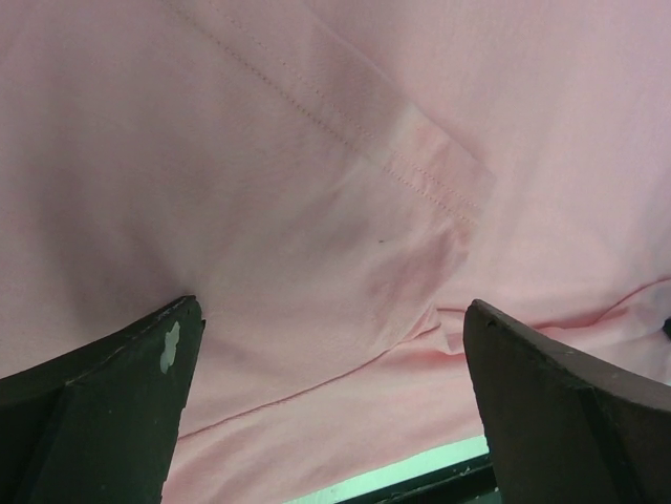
Which one is deeper in the image, the spot at pixel <351, 79> or the spot at pixel <137, 354>?
Answer:
The spot at pixel <351, 79>
If I'm looking through this camera, how far away is the spot at pixel <448, 340>?
Answer:
22.1 centimeters
Can you tell how far the spot at pixel <184, 121> is from the camera?
Answer:
12.5 centimeters
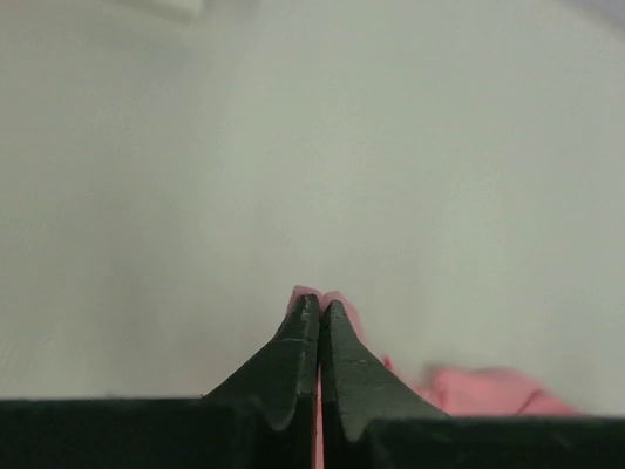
Which one is deeper in the image, the spot at pixel <544, 79> or the spot at pixel <114, 312>?
Answer:
The spot at pixel <544, 79>
If I'm looking through this camera, how far away is the spot at pixel <53, 176>?
Answer:
32.9 centimeters
Can you tell how far the spot at pixel <476, 96> is from the camera?
Answer:
48.7 centimeters
